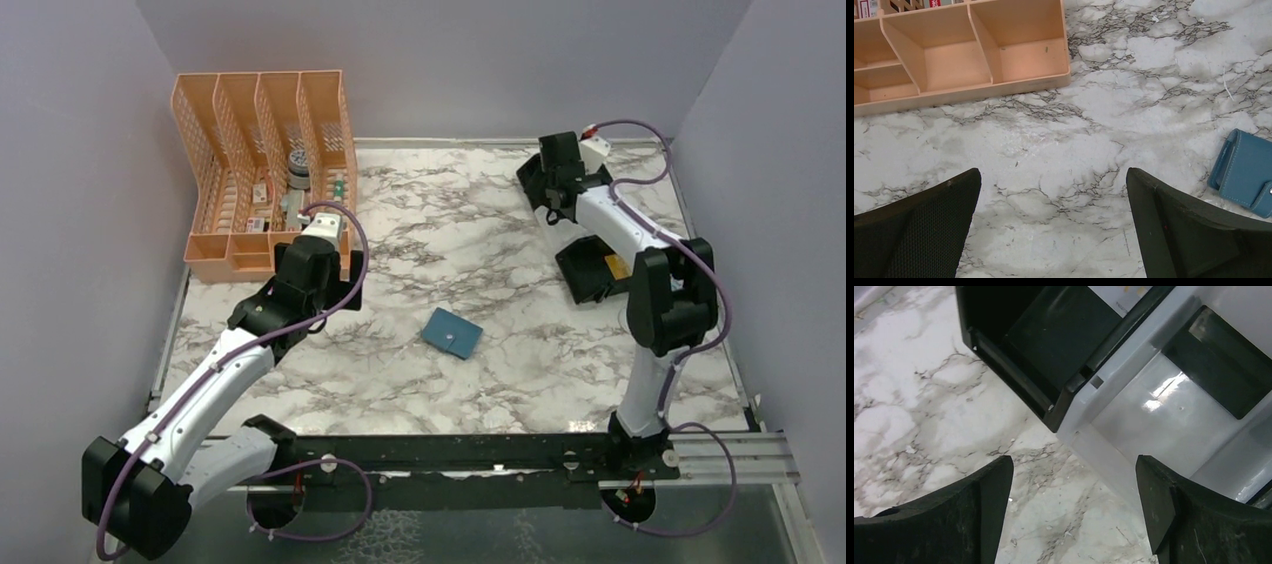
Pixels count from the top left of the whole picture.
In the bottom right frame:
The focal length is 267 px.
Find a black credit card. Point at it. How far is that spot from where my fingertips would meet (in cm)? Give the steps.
Where the fingertips would meet: pixel (1074, 461), depth ≈ 14.9 cm
Black credit card: pixel (1223, 362), depth ≈ 22.6 cm
Forward = object depth − fingertip depth = 22.6 − 14.9 = 7.7 cm
Right of the fingertips ≈ 12.3 cm
Down from the fingertips ≈ -7.5 cm
Straight-line distance = √(forward² + right² + down²) = √(7.7² + 12.3² + (-7.5)²) = 16.3 cm
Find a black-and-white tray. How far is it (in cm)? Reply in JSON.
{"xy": [1131, 420], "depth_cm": 24.3}
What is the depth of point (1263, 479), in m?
0.15
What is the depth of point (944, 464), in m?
0.28
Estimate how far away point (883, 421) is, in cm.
29.3
